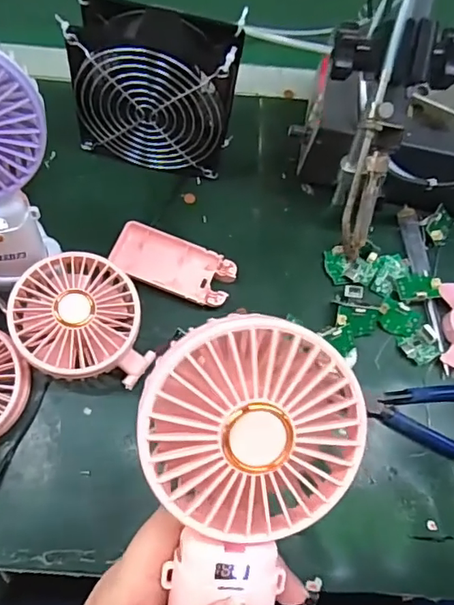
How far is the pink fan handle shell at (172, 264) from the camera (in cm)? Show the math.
Edges: (110, 250), (228, 298)
Actual size ≈ 10.1 cm
Apparent size = √((228 - 110)² + (298 - 250)²) = 127 px
Focal length ≈ 520 px
Distance from the camera = focal length · actual size / apparent size = 520 · 10.1 / 127 = 41.4 cm
